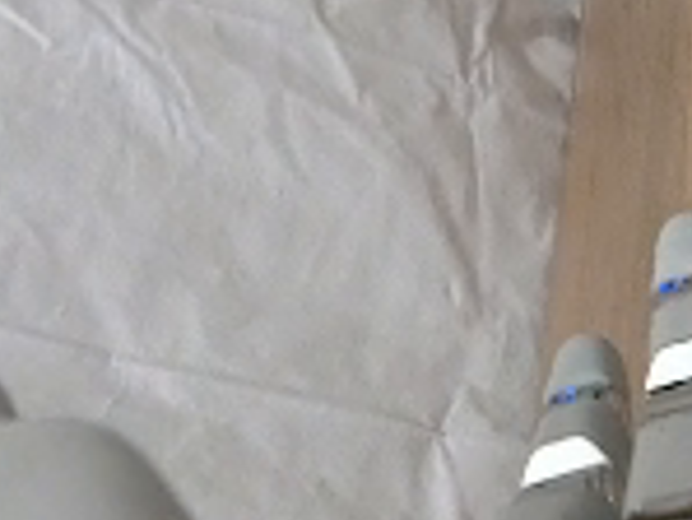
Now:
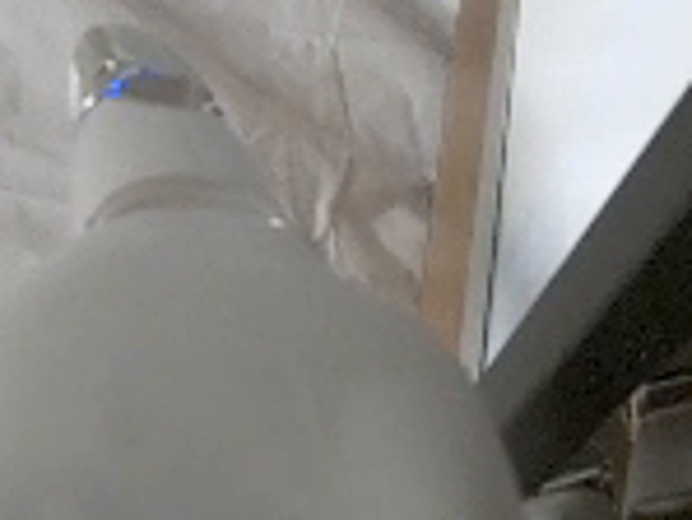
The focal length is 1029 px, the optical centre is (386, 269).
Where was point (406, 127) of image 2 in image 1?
out of view
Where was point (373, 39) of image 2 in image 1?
out of view
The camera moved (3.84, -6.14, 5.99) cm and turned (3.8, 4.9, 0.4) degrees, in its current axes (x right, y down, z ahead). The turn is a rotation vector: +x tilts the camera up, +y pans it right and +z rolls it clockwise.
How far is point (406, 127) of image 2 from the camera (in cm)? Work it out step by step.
In image 1: out of view, so can't triangulate
Estimated depth ≈ 66.5 cm
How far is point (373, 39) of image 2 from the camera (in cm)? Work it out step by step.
In image 1: out of view, so can't triangulate
Estimated depth ≈ 70.3 cm
